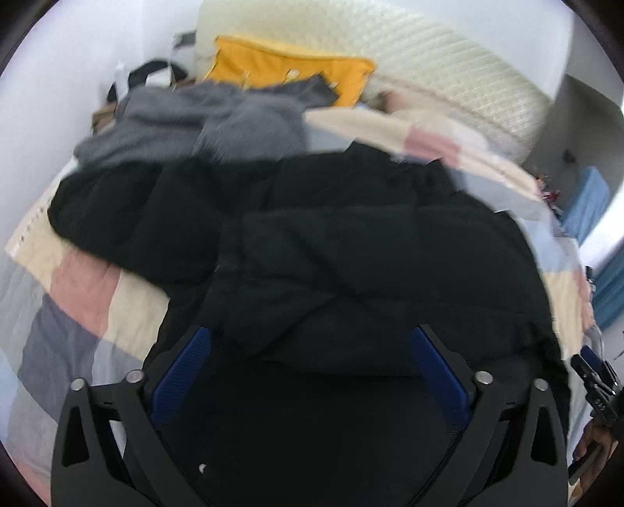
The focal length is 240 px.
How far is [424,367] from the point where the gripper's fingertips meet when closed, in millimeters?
67

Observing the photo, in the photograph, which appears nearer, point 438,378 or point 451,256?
point 438,378

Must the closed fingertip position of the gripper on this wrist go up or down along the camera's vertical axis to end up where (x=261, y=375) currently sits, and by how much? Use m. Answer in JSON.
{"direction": "down", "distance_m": 0.056}

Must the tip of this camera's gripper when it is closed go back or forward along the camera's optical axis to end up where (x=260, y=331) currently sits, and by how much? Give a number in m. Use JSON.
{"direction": "forward", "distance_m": 0.049}

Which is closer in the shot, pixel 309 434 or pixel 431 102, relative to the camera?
pixel 309 434

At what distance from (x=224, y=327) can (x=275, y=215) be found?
0.349 feet

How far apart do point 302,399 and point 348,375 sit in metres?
0.041

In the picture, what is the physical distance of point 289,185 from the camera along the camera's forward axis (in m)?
0.290

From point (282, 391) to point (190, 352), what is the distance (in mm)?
97

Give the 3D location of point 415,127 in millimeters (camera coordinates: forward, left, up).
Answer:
(565, -300, 369)

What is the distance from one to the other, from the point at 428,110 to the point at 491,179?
1.191 feet

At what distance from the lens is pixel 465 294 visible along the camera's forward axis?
19.0cm

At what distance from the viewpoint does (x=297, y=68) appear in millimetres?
678

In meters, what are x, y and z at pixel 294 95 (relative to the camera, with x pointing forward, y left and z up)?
(0.615, 0.048, 0.495)

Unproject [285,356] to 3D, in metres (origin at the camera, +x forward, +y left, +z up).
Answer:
(0.177, 0.019, -0.077)

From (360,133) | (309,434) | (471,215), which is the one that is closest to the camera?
(309,434)

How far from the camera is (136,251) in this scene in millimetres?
223

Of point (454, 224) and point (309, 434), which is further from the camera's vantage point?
point (454, 224)

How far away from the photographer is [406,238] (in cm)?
21.3

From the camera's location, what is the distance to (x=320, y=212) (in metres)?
0.222

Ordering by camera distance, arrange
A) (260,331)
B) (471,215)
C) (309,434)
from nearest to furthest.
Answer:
(309,434) → (260,331) → (471,215)

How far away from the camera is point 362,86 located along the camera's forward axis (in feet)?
2.286

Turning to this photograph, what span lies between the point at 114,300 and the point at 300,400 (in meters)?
0.244

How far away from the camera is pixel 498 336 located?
0.177 meters

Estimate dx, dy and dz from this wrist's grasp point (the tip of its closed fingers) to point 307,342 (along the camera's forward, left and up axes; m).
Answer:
(0.049, 0.001, -0.032)

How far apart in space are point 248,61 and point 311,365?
3.263 ft

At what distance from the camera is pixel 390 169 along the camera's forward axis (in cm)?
35.2
